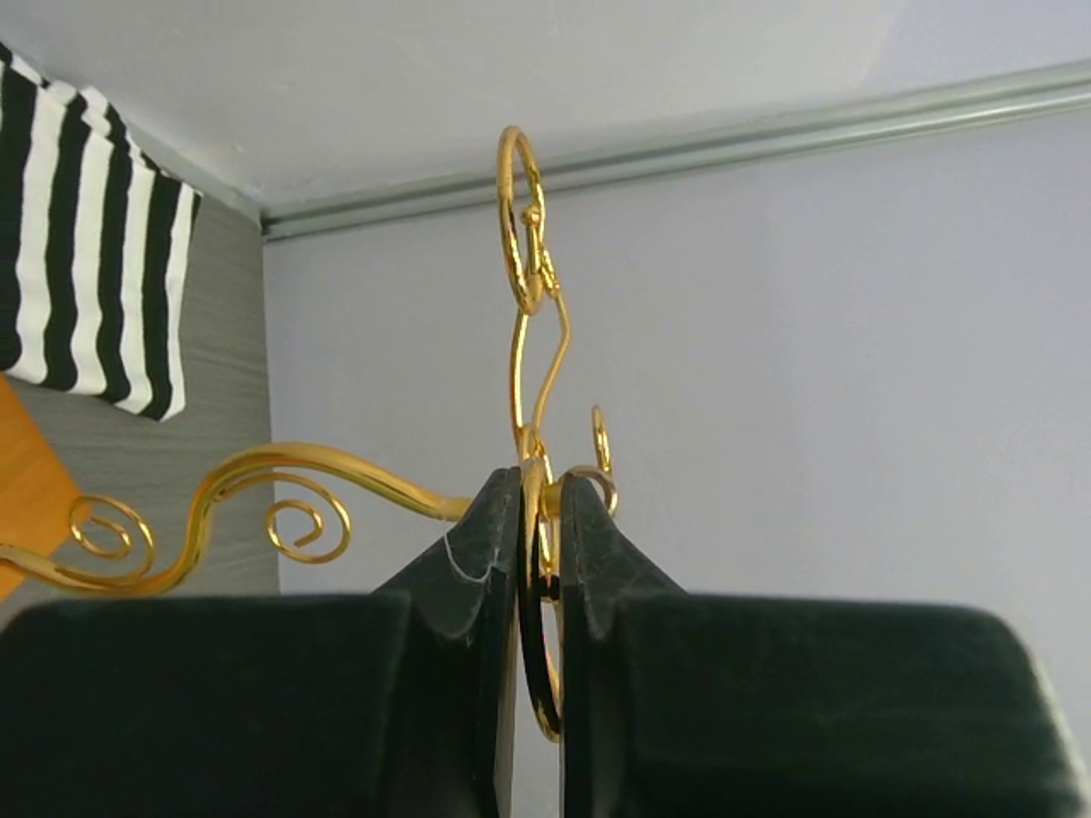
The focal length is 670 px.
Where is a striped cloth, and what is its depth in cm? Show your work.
Position in the image: (96, 225)
Edge pixels: (99, 94), (99, 396)
Apparent span = 396 - 94 = 302 px
Actual span ≈ 21.0 cm
Depth = focal length * actual span / apparent span = 670 * 21.0 / 302 = 46.6 cm
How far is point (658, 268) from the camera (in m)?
0.648
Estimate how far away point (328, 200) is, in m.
0.682
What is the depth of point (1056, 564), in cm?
57.1
